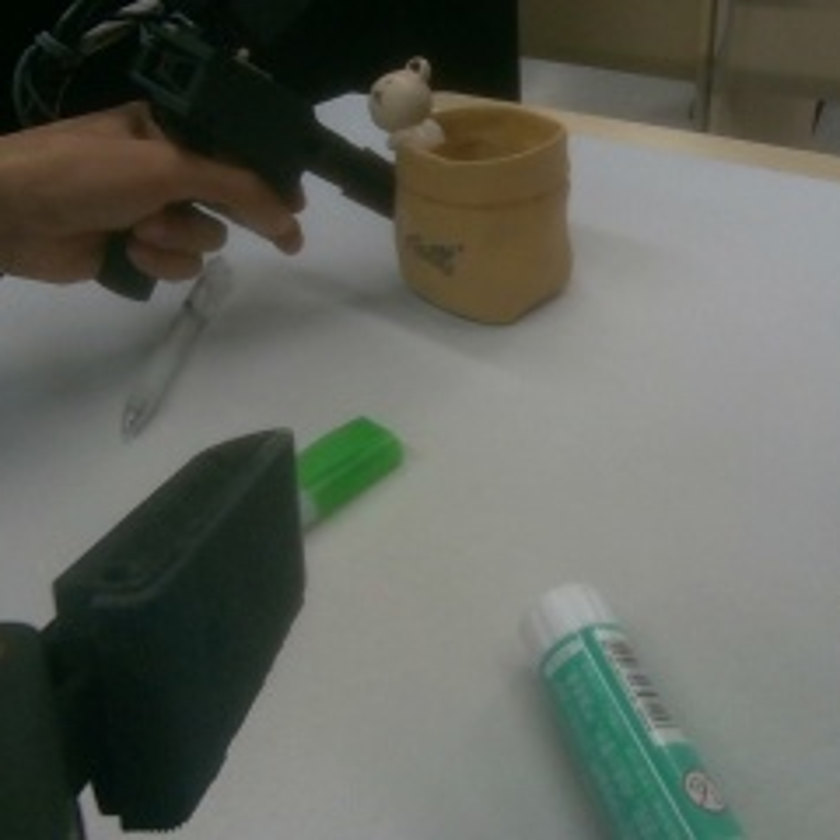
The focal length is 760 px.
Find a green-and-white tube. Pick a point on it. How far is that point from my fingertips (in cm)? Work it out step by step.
Where the fingertips would meet: at (573, 464), depth ~ 11.2 cm
Green-and-white tube: at (631, 719), depth ~ 16.6 cm
Ahead = object depth - fingertip depth = 16.6 - 11.2 = 5.4 cm
Right of the fingertips ~ 1.7 cm
Down from the fingertips ~ 5.9 cm
Distance = sqrt(ahead**2 + right**2 + down**2) = sqrt(5.4**2 + 1.7**2 + 5.9**2) = 8.2 cm
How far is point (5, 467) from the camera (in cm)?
29.6
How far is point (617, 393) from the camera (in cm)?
30.1
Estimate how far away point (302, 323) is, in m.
0.365
